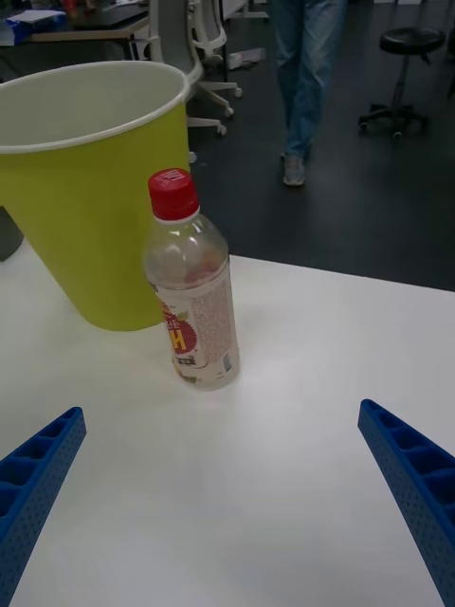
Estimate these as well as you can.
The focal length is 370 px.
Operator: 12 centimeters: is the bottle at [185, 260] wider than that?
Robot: No
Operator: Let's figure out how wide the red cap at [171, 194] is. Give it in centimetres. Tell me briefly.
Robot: That'd be about 2.8 centimeters.
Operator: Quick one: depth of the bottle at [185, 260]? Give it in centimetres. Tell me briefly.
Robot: Roughly 25.9 centimeters from the viewpoint.
